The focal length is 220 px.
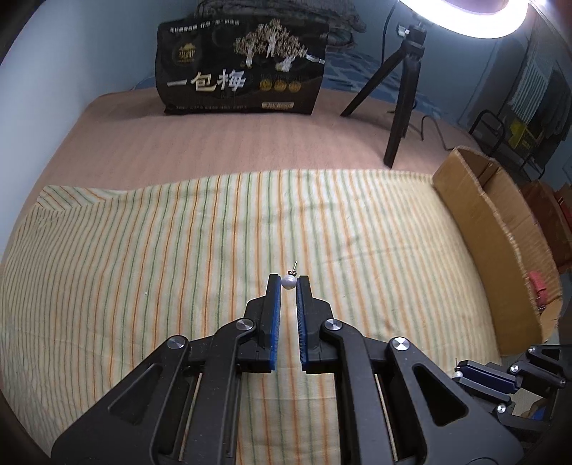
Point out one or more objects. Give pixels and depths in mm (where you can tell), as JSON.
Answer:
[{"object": "tripod", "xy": [400, 107], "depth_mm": 228}, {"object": "open cardboard box", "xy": [500, 229]}, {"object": "striped cloth", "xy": [178, 250], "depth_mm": 155}, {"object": "black printed bag", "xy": [243, 71], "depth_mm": 242}, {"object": "white pearl earring", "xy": [287, 282], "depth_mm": 119}]

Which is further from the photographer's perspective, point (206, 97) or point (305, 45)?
point (206, 97)

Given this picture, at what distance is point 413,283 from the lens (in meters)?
0.164

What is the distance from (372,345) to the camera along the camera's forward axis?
7.2cm

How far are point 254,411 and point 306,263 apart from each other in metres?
0.114

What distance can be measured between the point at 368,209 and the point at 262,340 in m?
0.168

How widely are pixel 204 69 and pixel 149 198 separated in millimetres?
194

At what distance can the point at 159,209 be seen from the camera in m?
0.171

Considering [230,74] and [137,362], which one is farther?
[230,74]

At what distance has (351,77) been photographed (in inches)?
21.43

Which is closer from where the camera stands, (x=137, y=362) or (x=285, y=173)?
(x=137, y=362)

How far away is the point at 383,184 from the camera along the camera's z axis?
0.230 metres

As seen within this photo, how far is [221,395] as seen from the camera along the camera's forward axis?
4.6 centimetres

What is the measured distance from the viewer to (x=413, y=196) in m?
0.228

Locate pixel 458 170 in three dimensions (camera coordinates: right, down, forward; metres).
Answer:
(0.203, -0.065, 0.194)

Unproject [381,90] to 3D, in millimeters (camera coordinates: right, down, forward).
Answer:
(281, -400, 518)

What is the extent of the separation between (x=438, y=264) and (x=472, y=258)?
0.215 feet

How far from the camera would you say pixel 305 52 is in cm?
22.9
